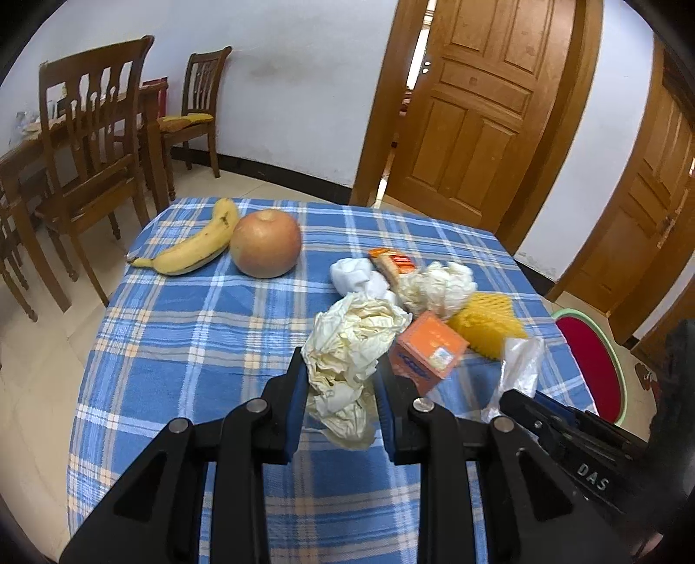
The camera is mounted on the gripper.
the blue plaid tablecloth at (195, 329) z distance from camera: 0.202 m
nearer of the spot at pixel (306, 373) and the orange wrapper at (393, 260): The spot at pixel (306, 373)
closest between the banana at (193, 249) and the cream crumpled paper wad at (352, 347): The cream crumpled paper wad
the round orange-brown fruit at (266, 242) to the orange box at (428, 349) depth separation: 0.047 m
